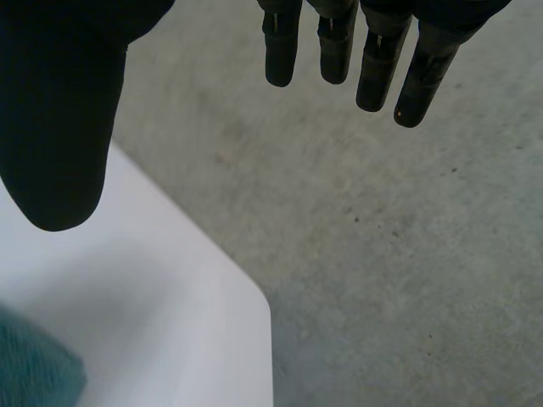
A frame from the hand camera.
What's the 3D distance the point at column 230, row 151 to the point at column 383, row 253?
roughly 0.320 m
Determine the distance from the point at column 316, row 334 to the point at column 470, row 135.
roughly 0.442 m
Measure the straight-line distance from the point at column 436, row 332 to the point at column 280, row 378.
roughly 0.315 m
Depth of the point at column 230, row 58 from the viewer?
roughly 0.505 m
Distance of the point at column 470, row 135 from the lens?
roughly 0.540 m
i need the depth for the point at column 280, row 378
roughly 0.657 m
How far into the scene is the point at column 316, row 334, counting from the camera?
roughly 0.632 m
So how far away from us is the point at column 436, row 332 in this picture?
roughly 0.635 m
